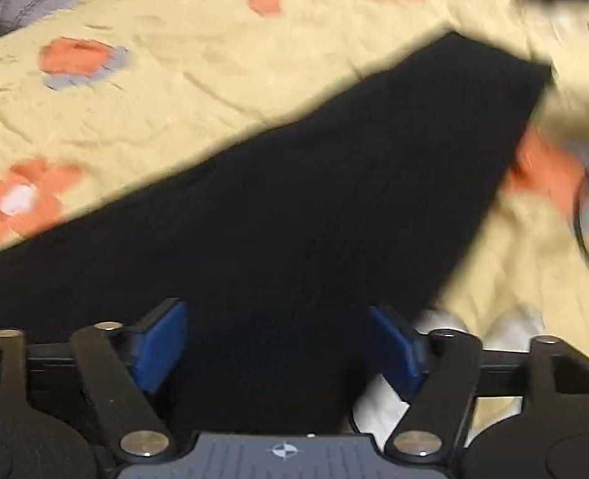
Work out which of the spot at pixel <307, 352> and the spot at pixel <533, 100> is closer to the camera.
The spot at pixel <307, 352>
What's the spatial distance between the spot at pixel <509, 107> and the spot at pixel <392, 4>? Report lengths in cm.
Around 27.4 centimetres
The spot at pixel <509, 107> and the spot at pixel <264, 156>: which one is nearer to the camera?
The spot at pixel <264, 156>
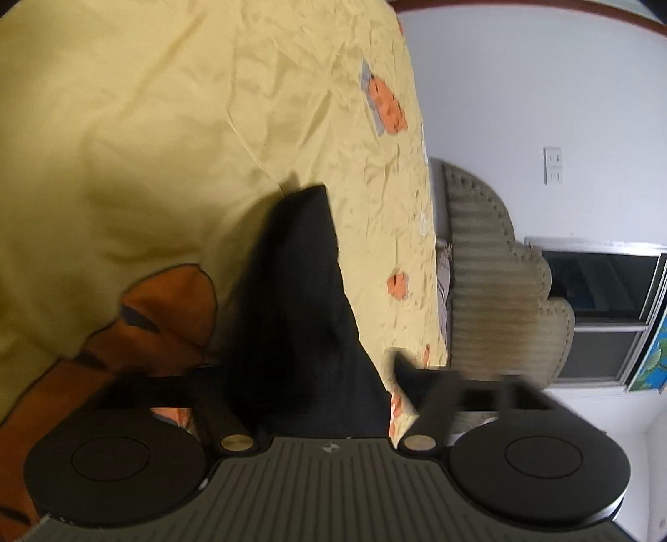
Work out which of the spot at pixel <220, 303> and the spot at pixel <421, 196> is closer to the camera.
The spot at pixel <220, 303>
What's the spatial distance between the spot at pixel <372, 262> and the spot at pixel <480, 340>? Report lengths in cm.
Around 153.2 centimetres
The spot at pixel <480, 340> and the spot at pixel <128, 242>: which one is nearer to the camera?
The spot at pixel <128, 242>
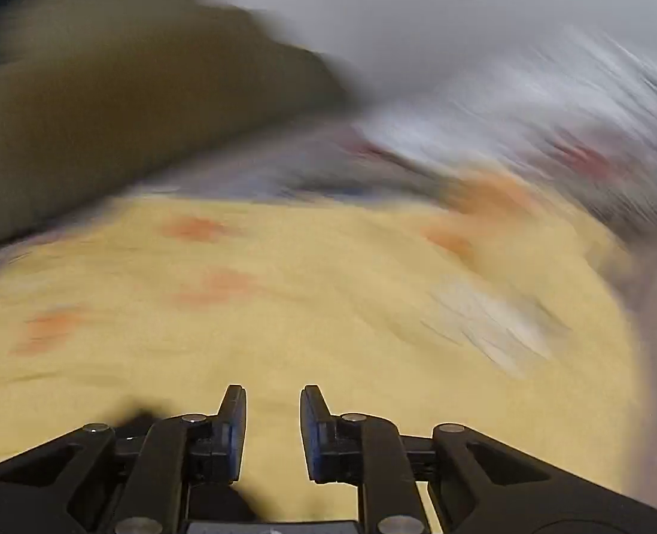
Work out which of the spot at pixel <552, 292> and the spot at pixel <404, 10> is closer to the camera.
The spot at pixel <552, 292>
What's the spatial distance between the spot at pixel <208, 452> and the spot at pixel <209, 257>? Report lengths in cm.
Around 39.3 centimetres
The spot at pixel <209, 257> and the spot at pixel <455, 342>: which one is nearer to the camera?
The spot at pixel <455, 342>
